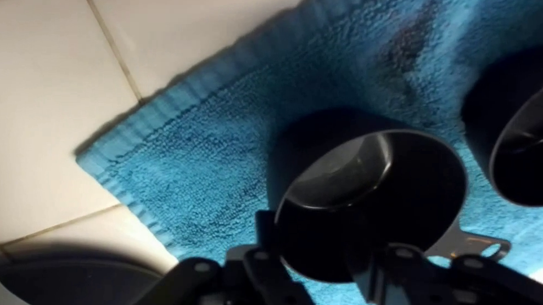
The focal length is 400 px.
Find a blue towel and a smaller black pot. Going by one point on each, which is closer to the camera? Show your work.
Blue towel: at (382, 49), depth ≈ 18.1 cm
Smaller black pot: at (527, 125), depth ≈ 21.8 cm
Comparison: 18.1 < 21.8
Closer: blue towel
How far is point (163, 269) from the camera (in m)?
0.252
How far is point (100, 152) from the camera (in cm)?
19.5
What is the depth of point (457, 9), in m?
0.173
